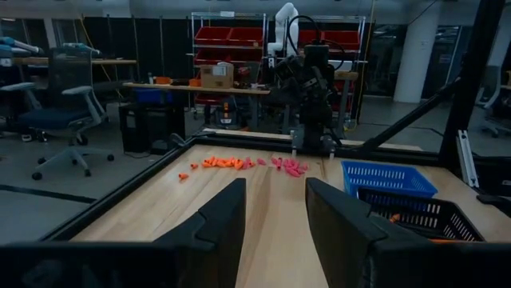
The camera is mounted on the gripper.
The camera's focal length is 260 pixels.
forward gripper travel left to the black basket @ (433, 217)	10.6 in
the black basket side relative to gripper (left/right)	right
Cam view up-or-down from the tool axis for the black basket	down
